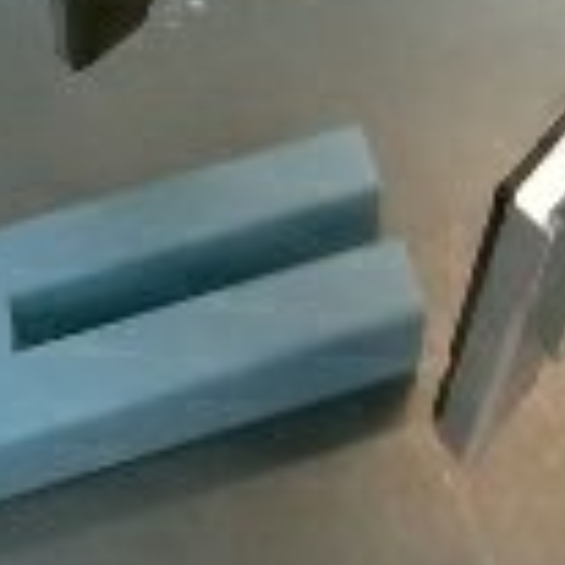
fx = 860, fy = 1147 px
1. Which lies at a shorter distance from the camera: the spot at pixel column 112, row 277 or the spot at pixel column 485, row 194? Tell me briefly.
The spot at pixel column 112, row 277, I think.
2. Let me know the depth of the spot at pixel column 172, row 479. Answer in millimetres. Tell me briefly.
Roughly 159 mm from the viewpoint.
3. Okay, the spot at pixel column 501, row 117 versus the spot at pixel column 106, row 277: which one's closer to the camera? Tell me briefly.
The spot at pixel column 106, row 277 is closer.
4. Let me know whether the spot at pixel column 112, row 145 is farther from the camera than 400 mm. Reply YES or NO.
NO.
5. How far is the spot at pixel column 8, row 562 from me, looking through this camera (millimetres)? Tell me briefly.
Maybe 151 mm.
